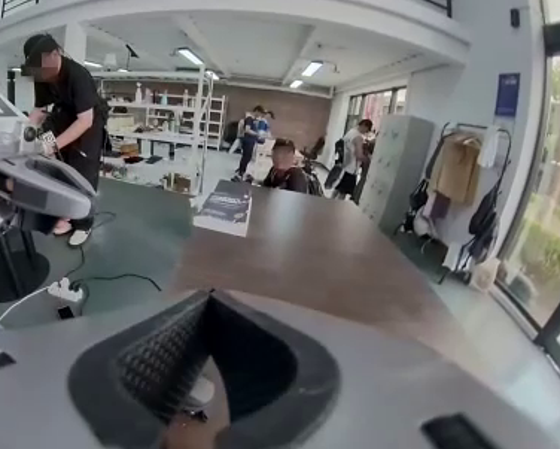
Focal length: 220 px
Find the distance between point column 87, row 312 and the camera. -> 99 cm.
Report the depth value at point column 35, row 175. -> 13 cm.
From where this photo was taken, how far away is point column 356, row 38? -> 292 cm.
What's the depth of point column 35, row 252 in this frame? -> 107 cm.
